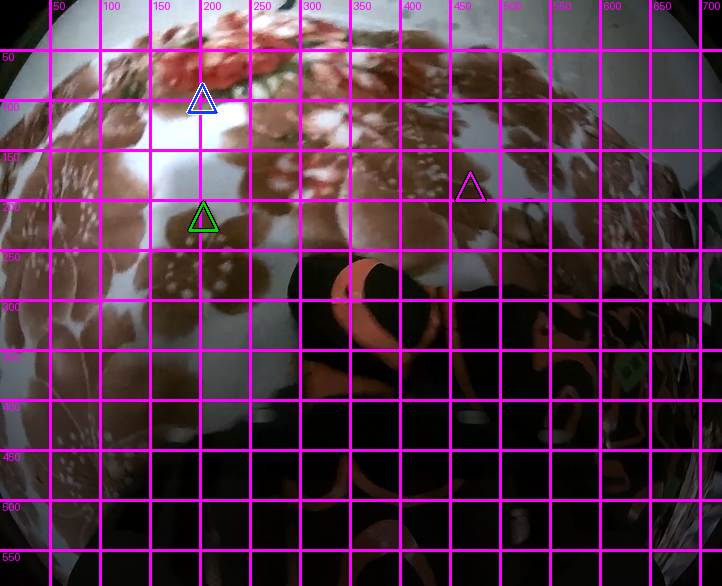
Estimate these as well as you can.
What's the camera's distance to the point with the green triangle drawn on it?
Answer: The point with the green triangle drawn on it lies at roughly 13.7 cm from the camera.
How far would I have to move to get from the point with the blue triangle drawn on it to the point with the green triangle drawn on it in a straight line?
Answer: distance from the point with the blue triangle drawn on it to the point with the green triangle drawn on it is roughly 10.7 cm
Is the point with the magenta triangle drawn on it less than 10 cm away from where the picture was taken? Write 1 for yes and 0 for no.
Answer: 0
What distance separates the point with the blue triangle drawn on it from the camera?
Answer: The distance from the camera to the point with the blue triangle drawn on it is 14.0 cm.
